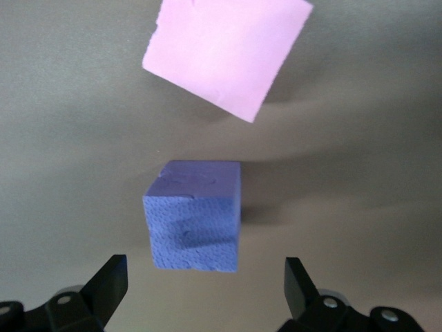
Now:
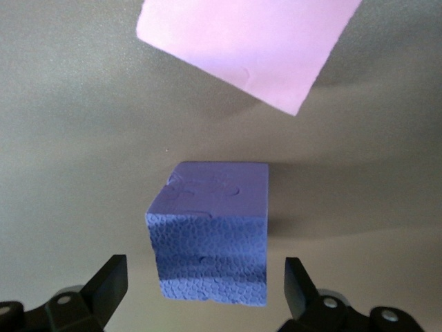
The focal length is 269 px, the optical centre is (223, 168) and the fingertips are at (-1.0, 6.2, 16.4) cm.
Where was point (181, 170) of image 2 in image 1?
[170, 166]
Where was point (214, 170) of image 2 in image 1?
[196, 166]
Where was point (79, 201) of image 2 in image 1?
[80, 195]
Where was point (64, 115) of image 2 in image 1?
[73, 121]
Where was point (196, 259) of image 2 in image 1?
[182, 233]
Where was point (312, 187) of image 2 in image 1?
[277, 181]
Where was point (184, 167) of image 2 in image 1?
[173, 164]
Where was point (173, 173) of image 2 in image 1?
[164, 169]
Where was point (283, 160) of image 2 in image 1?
[252, 159]
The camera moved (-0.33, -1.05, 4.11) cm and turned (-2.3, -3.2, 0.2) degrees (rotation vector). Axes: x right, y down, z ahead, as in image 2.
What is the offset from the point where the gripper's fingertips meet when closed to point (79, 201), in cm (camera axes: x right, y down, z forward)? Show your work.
In image 1: (80, 195)
Lens distortion: small
Corrected for the turn = (80, 195) rotated by (2.3, 3.2, -0.2) degrees = (99, 184)
Disparity in x = 99 - 79 = 20 px
Pixels from centre = 99 - 223 = -124 px
Depth = (focal length * move right - pixels from centre * move ahead) / disparity = (269 * (-0.33) - (-124) * 4.11) / 20 = (-88.77 - (-509.64)) / 20 = 420.87 / 20 = 21.0 cm
Right of the camera = (x - centre x) * depth / focal length = (79 - 223) * 21.0 / 269 = -11.2 cm
Down from the camera = (y - centre y) * depth / focal length = (201 - 168) * 21.0 / 269 = 2.6 cm
Offset = (right, down, depth) - fingertips = (-11.2, 2.6, 21.0) - (-1.0, 6.2, 16.4) = (-10.2, -3.6, 4.6) cm
Between the fingers? no
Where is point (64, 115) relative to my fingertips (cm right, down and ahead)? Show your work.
In image 1: (73, 121)
Lens distortion: small
Corrected for the turn = (73, 121) rotated by (2.3, 3.2, -0.2) degrees = (91, 112)
Disparity in x = 91 - 64 = 27 px
Pixels from centre = 91 - 223 = -132 px
Depth = (focal length * move right - pixels from centre * move ahead) / disparity = (269 * (-0.33) - (-132) * 4.11) / 27 = (-88.77 - (-542.52)) / 27 = 453.75 / 27 = 16.8 cm
Right of the camera = (x - centre x) * depth / focal length = (64 - 223) * 16.8 / 269 = -9.9 cm
Down from the camera = (y - centre y) * depth / focal length = (115 - 168) * 16.8 / 269 = -3.3 cm
Offset = (right, down, depth) - fingertips = (-9.9, -3.3, 16.8) - (-1.0, 6.2, 16.4) = (-8.9, -9.5, 0.4) cm
Between the fingers? no
